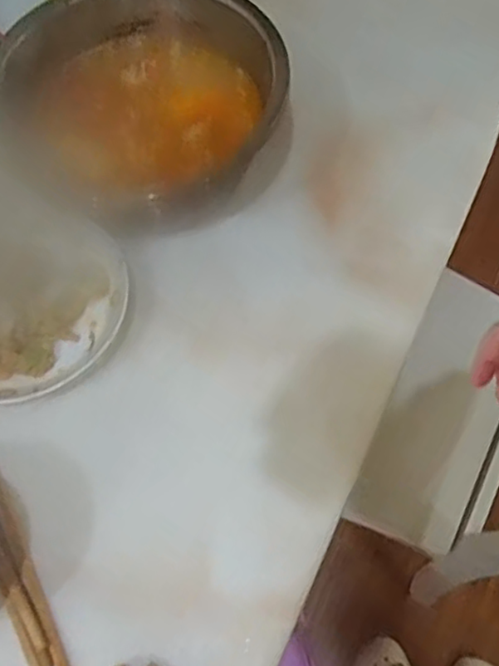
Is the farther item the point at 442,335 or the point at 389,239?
the point at 442,335

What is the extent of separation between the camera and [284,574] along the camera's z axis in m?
0.51

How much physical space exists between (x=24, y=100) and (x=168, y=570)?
45.2cm

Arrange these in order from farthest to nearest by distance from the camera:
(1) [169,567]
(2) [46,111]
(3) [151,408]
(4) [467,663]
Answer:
(4) [467,663] → (2) [46,111] → (3) [151,408] → (1) [169,567]

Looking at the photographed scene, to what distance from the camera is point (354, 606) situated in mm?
1244

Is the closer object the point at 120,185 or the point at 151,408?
the point at 151,408

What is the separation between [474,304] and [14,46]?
73.8cm

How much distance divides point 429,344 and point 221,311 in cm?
51.7

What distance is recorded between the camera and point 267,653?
0.48 meters

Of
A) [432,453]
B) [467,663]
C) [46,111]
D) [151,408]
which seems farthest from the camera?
[467,663]

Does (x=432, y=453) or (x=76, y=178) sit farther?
(x=432, y=453)

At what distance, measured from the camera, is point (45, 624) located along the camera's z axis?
487 mm

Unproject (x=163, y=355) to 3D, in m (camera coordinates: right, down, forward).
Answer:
(-0.077, 0.020, 0.590)

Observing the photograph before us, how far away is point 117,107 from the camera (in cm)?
64.1

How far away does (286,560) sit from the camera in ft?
1.67

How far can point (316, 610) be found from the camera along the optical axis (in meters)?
1.24

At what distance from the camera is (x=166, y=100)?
0.65 metres

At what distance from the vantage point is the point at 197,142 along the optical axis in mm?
632

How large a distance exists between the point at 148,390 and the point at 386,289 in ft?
0.80

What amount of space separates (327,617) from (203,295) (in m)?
0.87

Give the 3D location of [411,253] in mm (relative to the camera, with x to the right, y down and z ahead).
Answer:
(159, -78, 638)

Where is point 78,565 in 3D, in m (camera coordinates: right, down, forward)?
(-0.134, 0.182, 0.512)

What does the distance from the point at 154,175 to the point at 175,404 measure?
0.739 feet
